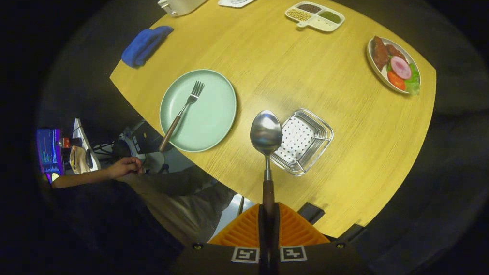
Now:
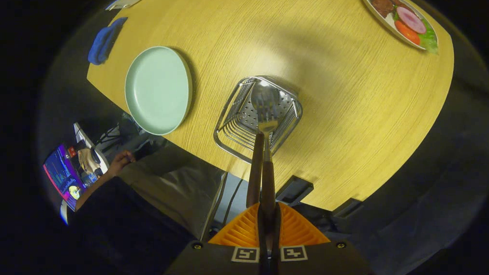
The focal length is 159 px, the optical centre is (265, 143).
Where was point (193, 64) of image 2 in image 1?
[238, 96]
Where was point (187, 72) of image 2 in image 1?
[235, 100]
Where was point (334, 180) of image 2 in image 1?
[341, 207]
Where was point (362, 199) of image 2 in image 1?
[363, 225]
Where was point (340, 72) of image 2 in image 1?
[348, 118]
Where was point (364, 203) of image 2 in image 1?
[366, 228]
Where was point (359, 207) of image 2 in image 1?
[361, 232]
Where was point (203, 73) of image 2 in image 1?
[246, 106]
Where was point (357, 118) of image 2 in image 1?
[359, 152]
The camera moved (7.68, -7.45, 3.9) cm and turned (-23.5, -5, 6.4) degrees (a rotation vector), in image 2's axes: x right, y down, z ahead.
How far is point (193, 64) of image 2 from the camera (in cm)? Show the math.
In image 1: (238, 96)
Lens distortion: too large to triangulate
Depth by eye ≈ 23.5 cm
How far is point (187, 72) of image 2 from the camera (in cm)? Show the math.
In image 1: (235, 100)
Lens distortion: too large to triangulate
Depth by eye ≈ 22.6 cm
